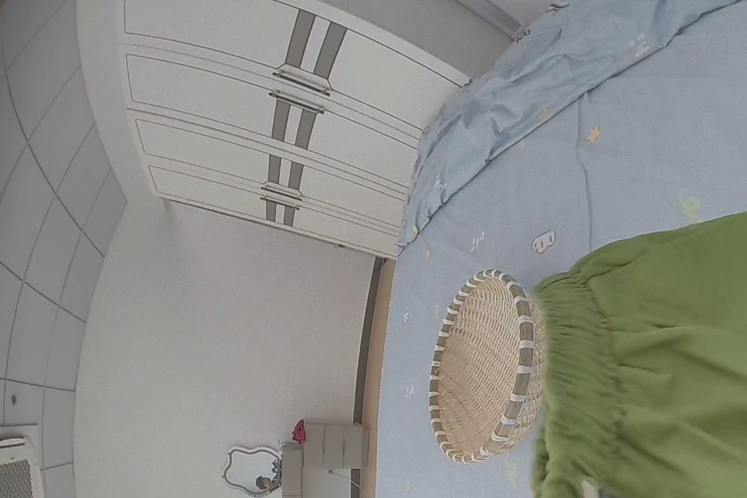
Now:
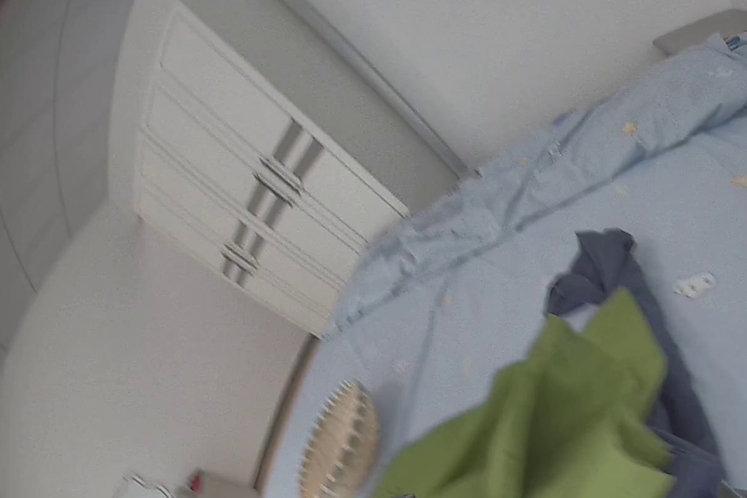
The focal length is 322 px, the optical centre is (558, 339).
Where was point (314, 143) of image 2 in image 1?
[333, 28]
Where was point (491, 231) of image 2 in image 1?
[634, 45]
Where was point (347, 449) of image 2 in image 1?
[522, 371]
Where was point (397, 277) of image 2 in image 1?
[490, 141]
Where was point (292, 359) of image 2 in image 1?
[367, 286]
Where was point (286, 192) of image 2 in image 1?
[313, 99]
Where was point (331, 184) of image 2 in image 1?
[365, 71]
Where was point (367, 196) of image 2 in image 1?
[413, 72]
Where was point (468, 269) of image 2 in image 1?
[614, 95]
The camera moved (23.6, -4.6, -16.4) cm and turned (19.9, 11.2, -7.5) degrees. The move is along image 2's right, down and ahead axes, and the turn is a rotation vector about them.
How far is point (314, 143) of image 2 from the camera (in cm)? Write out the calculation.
In image 1: (333, 28)
Lens distortion: too large to triangulate
Estimated depth ≈ 96.9 cm
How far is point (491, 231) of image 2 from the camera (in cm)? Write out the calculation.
In image 1: (634, 45)
Lens distortion: too large to triangulate
Estimated depth ≈ 71.7 cm
